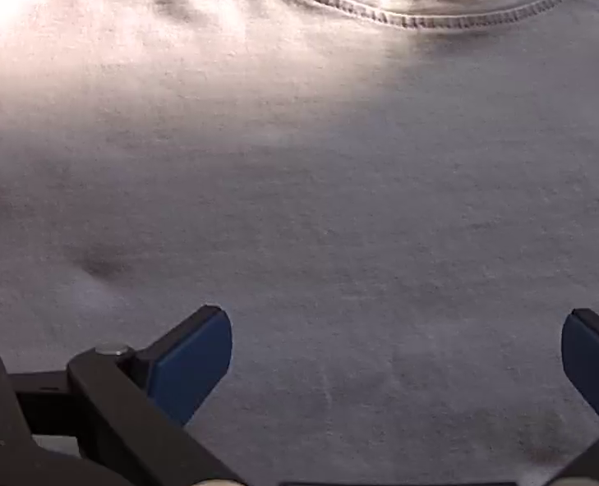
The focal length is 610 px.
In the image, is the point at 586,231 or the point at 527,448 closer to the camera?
the point at 527,448

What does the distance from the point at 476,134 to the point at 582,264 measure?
5.8 cm

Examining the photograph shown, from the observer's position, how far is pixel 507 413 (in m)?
0.17

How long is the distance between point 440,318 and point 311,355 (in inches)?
1.57

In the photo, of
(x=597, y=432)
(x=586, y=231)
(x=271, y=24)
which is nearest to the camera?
(x=597, y=432)

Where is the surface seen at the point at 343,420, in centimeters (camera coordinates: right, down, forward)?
(1.1, 5.1, 17.0)

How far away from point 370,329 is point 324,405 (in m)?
0.03

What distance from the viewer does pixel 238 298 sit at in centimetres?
18.3

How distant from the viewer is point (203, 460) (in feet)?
0.24

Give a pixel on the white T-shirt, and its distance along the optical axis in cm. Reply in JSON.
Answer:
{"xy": [370, 144], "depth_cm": 20.1}

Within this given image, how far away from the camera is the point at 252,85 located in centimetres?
21.0

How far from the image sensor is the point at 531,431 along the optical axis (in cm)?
16.6

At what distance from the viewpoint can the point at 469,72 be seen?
212mm

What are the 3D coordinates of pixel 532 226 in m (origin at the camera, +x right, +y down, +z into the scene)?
(0.075, -0.004, 0.188)

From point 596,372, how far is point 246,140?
13.2cm

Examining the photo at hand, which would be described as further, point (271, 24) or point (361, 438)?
point (271, 24)

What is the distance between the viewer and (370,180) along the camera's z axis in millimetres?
196

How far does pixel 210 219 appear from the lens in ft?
0.63
